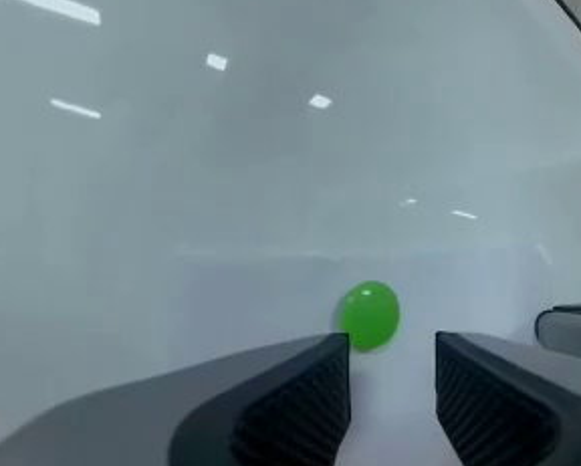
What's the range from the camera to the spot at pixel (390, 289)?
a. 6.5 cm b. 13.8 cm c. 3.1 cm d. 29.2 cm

b

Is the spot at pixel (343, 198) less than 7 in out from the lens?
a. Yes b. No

a

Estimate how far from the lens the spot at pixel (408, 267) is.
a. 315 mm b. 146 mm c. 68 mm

b

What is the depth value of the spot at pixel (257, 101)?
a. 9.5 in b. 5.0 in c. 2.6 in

b

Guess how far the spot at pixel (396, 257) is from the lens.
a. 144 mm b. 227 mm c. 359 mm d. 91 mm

a

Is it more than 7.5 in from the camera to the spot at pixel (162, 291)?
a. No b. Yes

a

